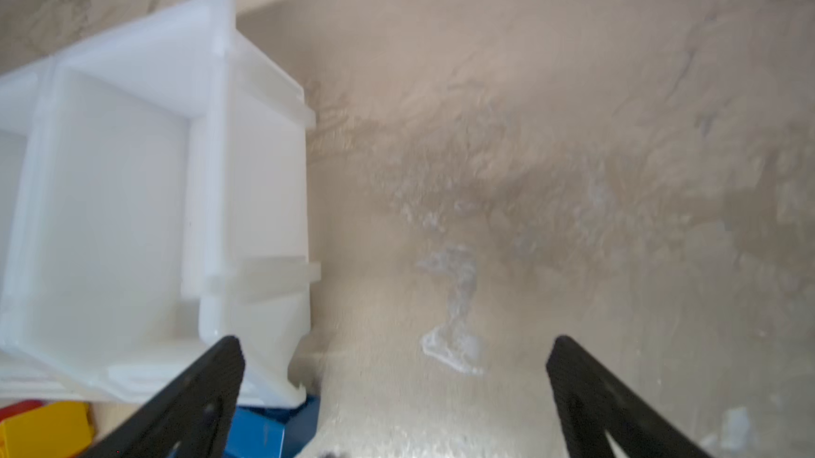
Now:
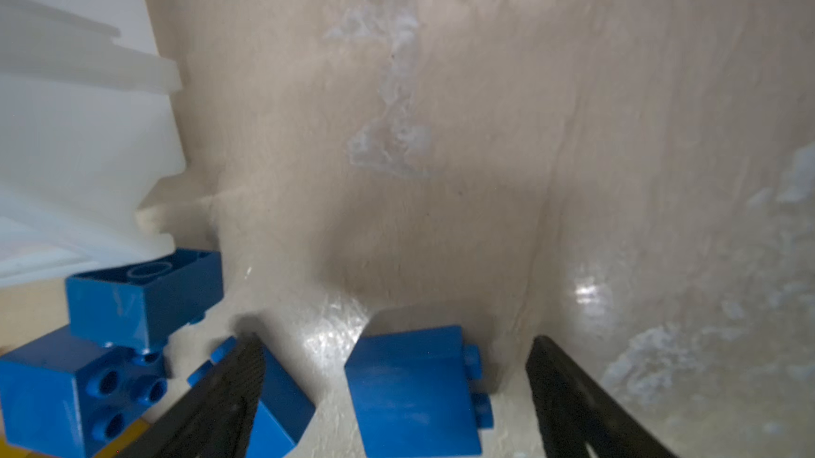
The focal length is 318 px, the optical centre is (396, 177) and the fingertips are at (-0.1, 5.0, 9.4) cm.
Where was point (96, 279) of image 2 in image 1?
[254, 412]
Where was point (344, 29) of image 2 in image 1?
[428, 263]
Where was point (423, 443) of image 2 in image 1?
out of view
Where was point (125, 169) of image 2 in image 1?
[287, 340]
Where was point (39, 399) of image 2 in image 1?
out of view
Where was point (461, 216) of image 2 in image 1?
[498, 407]
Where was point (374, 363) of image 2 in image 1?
out of view
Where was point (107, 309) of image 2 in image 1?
[256, 435]
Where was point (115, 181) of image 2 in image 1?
[280, 347]
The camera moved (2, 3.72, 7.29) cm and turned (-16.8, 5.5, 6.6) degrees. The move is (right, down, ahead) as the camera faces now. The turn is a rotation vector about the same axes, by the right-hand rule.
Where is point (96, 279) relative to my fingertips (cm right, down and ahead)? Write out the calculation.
Same point in image 1: (254, 412)
Lens distortion: small
Corrected for the turn = (254, 412) rotated by (16.8, -5.5, -6.6) degrees = (262, 311)
Disparity in x = 262 − 96 = 166 px
Pixels from centre = 262 − 396 = -134 px
Depth = (focal length × move right − pixels from centre × move ahead) ÷ disparity = (318 × 2 − (-134) × 7.29) ÷ 166 = (636 − (-976.86)) ÷ 166 = 1612.86 ÷ 166 = 9.7 cm
Right of the camera ≈ -9.2 cm
Down from the camera ≈ 2.9 cm
From the fingertips = (right, down, depth) − fingertips = (-9.2, 2.9, 9.7) − (-0.1, 5.0, 9.4) = (-9.1, -2.1, 0.3) cm
If I closed now, would that point be between the fingertips? no
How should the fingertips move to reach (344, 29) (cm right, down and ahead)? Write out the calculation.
Same point in image 1: (428, 263)
Lens distortion: small, but non-square pixels can throw off triangulation
Depth by eye ≈ 10.6 cm
Right of the camera ≈ -1.8 cm
Down from the camera ≈ -4.6 cm
From the fingertips = (right, down, depth) − fingertips = (-1.8, -4.6, 10.6) − (-0.1, 5.0, 9.4) = (-1.7, -9.6, 1.2) cm
If I closed now, would that point be between the fingertips? no
